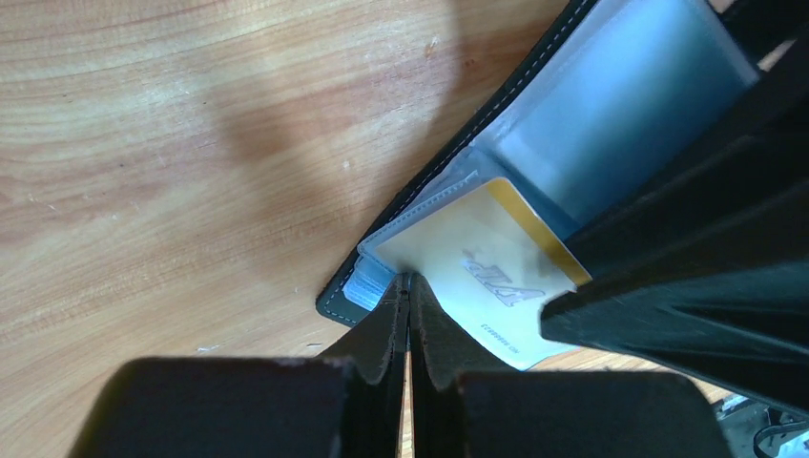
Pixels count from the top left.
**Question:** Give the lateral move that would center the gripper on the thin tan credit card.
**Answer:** 28 millimetres to the right

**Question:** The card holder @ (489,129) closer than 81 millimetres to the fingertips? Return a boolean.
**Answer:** true

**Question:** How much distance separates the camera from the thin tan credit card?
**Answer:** 133 millimetres

